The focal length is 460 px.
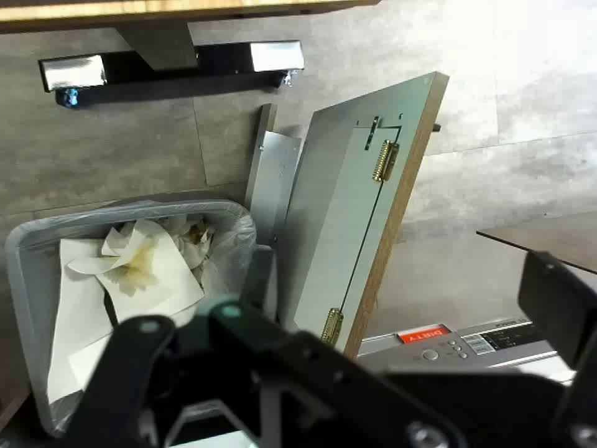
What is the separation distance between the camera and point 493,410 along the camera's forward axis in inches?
3.29

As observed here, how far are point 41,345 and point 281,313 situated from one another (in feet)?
1.36

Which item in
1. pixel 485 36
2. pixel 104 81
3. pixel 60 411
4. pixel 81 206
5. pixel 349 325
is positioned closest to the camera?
pixel 349 325

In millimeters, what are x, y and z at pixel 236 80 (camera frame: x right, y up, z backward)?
(-164, 379, -1212)

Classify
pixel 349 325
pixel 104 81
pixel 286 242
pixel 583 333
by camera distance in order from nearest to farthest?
1. pixel 583 333
2. pixel 349 325
3. pixel 286 242
4. pixel 104 81

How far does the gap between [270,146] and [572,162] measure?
3.351 ft

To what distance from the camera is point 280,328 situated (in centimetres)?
10.9

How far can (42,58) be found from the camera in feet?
3.73

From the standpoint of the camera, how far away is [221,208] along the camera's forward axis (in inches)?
32.19

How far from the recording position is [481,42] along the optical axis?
4.334ft

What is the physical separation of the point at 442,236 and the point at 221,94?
0.76 meters

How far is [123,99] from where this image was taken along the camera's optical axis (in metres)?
1.18

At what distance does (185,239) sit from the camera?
3.126 ft

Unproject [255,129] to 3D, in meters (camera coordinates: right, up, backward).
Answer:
(-0.116, 0.257, -1.241)

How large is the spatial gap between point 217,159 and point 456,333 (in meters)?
0.80

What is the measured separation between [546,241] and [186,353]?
4.195ft

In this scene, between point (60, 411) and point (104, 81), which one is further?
point (104, 81)

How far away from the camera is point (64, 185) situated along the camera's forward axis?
119.8cm

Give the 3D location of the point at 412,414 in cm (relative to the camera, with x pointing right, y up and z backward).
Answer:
(1.8, -3.0, -7.2)

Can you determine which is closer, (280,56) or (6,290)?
(280,56)

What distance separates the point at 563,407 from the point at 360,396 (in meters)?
0.03

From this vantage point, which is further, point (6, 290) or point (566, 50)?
point (566, 50)

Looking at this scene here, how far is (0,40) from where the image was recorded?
111.6 cm
